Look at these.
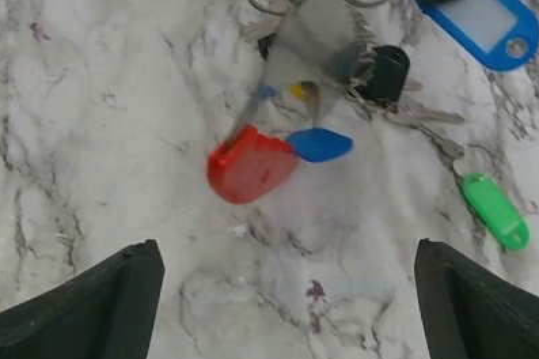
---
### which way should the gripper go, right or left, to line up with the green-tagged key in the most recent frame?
right

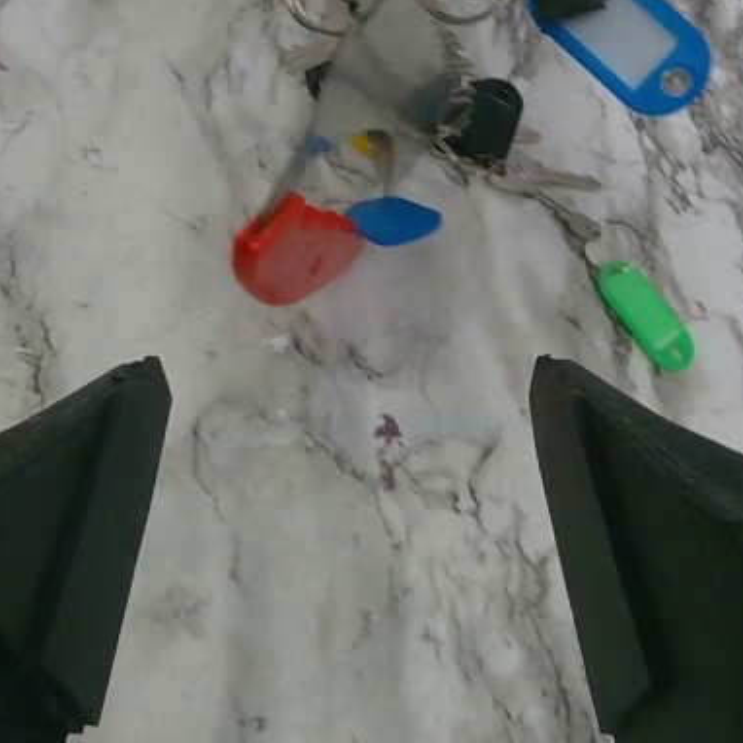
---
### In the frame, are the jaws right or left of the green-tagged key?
left

